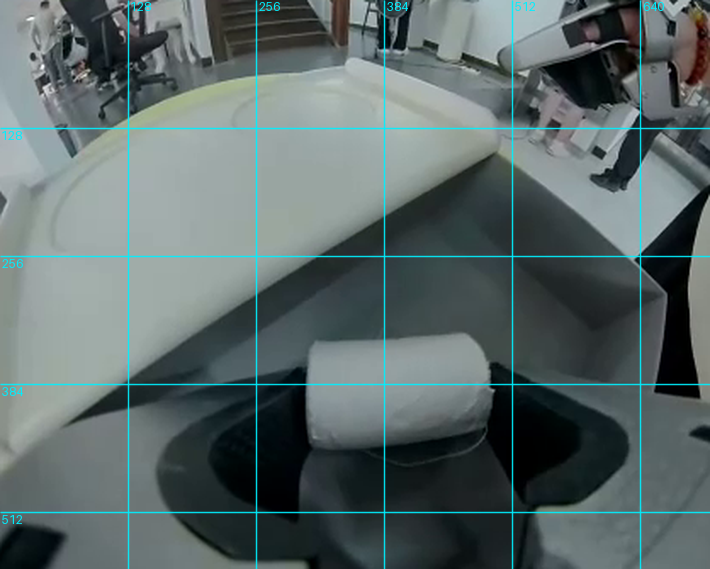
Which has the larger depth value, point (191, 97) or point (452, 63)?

point (452, 63)

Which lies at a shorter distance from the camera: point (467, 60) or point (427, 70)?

point (427, 70)

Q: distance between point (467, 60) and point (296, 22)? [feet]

6.9

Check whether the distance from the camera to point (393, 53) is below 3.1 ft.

no

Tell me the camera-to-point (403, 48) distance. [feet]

6.7

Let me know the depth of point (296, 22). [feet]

6.9

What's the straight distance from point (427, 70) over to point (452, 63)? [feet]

1.9

